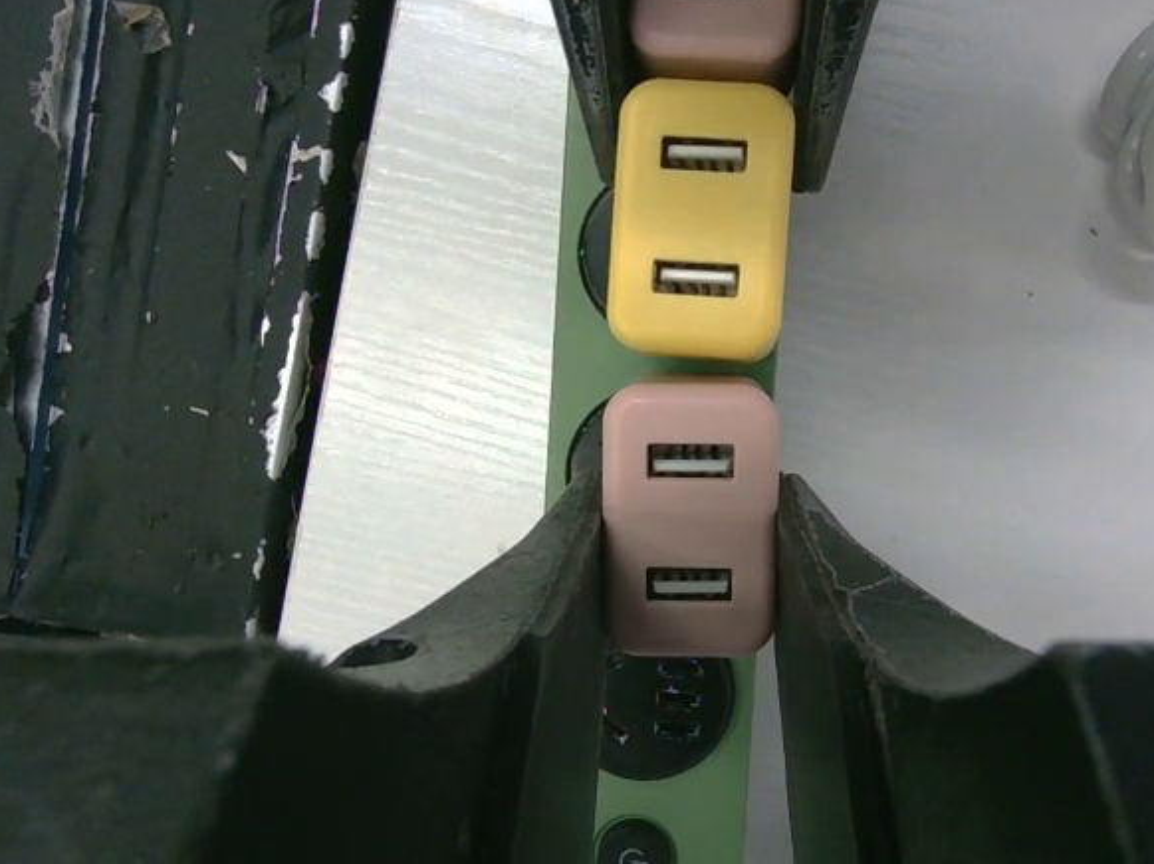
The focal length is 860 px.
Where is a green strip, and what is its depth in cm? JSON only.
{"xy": [694, 803], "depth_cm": 18.5}
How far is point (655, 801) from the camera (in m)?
0.185
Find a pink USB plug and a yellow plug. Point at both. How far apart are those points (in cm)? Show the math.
Pink USB plug: at (689, 427), depth: about 12.1 cm
Yellow plug: at (706, 145), depth: about 12.4 cm
Difference in the image plane: about 4.1 cm
Depth difference = 12.4 - 12.1 = 0.3 cm
Total distance = sqrt(difference in the image plane^2 + depth difference^2) = sqrt(4.1^2 + 0.3^2) = 4.1 cm
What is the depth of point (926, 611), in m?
0.086
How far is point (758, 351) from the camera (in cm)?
12.7
